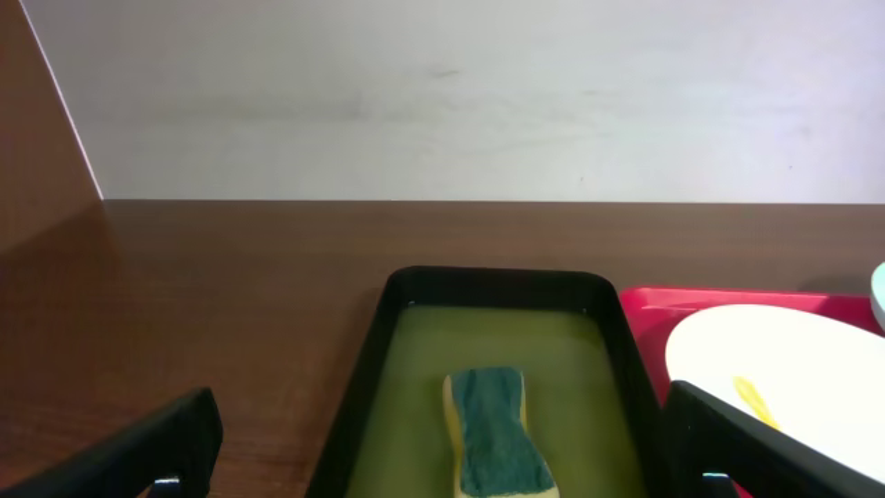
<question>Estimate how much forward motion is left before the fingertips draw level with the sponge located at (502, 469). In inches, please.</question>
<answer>3.6 in.</answer>
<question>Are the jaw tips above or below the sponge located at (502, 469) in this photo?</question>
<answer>In the photo, the jaw tips are above the sponge located at (502, 469).</answer>
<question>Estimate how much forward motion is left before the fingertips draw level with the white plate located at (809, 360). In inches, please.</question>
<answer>7.6 in.</answer>
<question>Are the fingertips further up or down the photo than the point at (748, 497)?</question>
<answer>In the photo, the fingertips appear further up.</answer>
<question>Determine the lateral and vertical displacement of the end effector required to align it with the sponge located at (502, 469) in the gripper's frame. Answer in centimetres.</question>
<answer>The sideways and vertical offset from the gripper's axis to the sponge located at (502, 469) is 3.2 cm to the right and 13.7 cm down.</answer>
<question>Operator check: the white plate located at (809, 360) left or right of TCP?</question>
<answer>Right, judging by the image.</answer>
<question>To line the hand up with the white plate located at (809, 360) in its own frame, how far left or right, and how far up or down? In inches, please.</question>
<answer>Go 10.9 in to the right and 5.9 in down.</answer>
